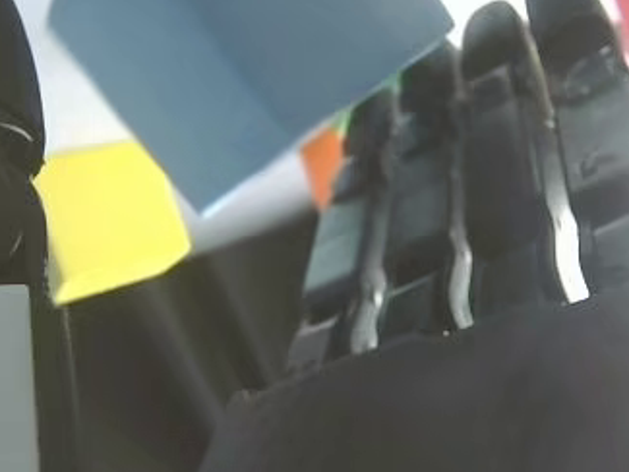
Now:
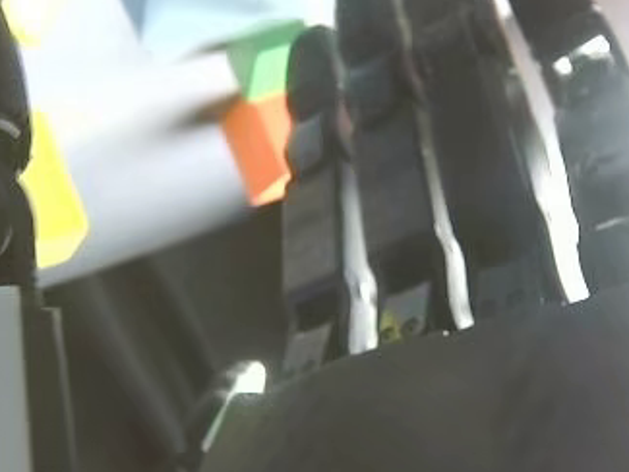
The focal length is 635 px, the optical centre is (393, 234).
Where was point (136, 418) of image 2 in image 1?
[188, 411]
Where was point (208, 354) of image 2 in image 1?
[255, 350]
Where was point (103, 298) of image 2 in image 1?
[161, 297]
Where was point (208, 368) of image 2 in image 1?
[255, 363]
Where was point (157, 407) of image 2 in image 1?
[208, 401]
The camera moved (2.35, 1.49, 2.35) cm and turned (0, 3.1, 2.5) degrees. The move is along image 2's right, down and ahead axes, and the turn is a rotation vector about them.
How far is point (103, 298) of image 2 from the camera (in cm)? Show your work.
Match in image 1: (161, 297)
Lens distortion: small
With the camera's turn undone = (161, 297) rotated by (0, -3.1, -2.5) degrees = (124, 309)
Shift in x = 124 − 103 = 21 px
Pixels from centre = 124 − 393 = -269 px
Depth = (focal length × move right − pixels from centre × move ahead) ÷ shift = (635 × 2.35 − (-269) × 2.35) ÷ 21 = (1492.25 − (-632.15)) ÷ 21 = 2124.4 ÷ 21 = 101.2 cm
